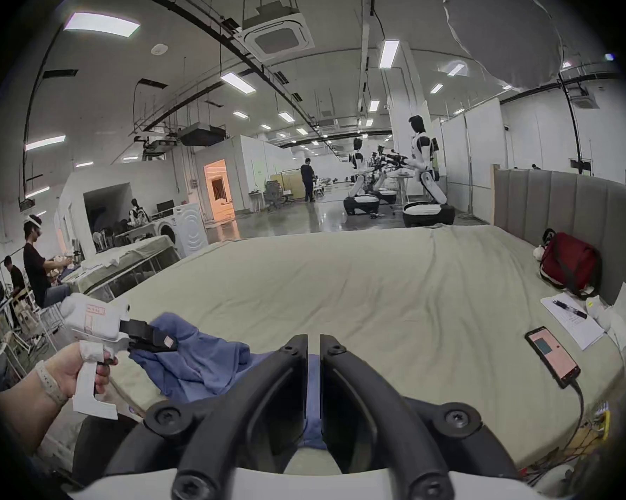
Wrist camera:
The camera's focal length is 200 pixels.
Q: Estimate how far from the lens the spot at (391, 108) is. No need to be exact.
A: 461 cm
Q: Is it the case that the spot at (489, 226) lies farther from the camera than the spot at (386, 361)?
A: Yes
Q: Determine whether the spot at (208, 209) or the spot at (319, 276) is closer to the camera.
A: The spot at (319, 276)
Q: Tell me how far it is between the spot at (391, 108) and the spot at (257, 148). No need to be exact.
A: 516 cm
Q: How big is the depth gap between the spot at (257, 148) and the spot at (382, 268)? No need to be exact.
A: 647 cm
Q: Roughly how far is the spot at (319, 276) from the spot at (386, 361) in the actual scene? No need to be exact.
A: 40 cm
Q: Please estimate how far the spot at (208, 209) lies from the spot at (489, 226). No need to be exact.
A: 841 cm
